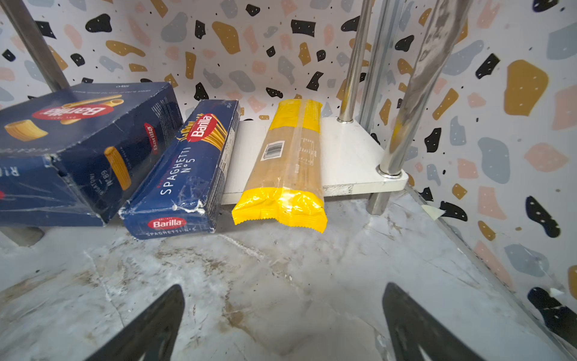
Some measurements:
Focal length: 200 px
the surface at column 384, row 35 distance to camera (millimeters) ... 419
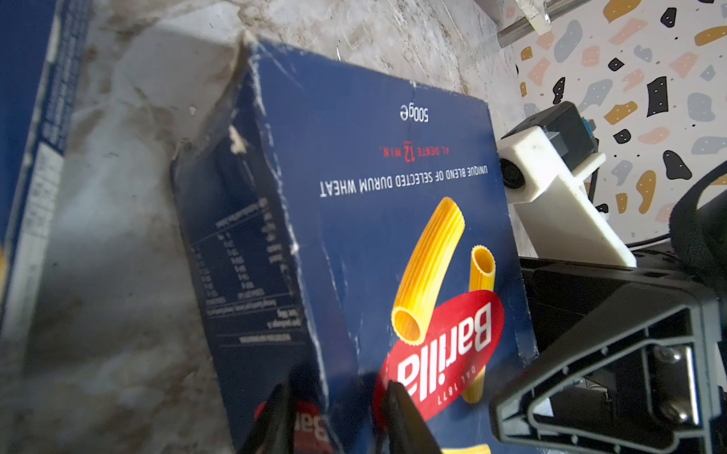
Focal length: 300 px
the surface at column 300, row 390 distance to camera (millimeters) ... 83
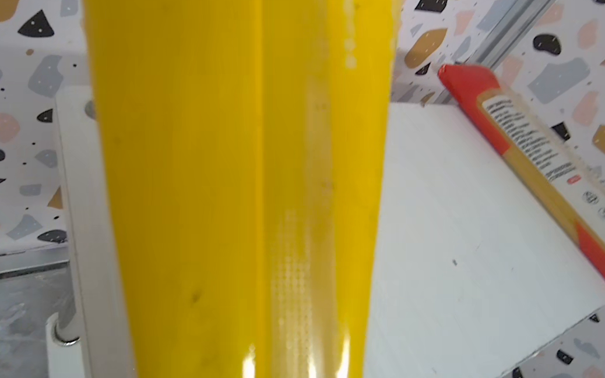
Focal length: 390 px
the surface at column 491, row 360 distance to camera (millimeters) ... 217
